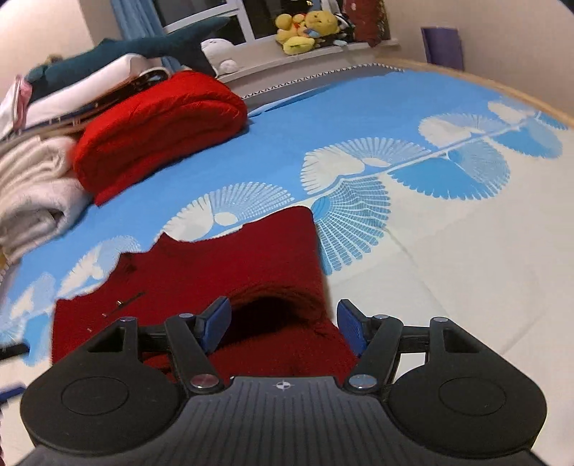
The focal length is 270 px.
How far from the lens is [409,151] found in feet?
1.467

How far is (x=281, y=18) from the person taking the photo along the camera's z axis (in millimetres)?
1027

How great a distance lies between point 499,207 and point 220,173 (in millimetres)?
546

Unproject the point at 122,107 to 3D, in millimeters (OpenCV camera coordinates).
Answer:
(-467, -387, 593)

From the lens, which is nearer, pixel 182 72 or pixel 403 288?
pixel 403 288

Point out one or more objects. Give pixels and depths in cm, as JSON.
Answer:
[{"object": "blue plush shark", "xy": [143, 47], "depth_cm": 61.7}, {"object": "folded bright red sweater", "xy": [161, 125], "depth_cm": 62.4}]

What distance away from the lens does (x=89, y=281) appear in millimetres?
428

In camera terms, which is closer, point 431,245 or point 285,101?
point 431,245

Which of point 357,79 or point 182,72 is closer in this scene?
point 182,72

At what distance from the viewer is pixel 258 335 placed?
25.1cm

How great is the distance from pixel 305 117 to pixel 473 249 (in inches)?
23.34

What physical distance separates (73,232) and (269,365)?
771mm

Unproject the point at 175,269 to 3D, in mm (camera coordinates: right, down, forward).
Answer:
(-153, 38, 351)

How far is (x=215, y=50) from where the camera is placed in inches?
37.78

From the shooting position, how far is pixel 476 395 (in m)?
0.044

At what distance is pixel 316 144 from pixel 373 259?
342 millimetres

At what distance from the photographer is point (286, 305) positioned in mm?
256

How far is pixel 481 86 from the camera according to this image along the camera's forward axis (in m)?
0.613
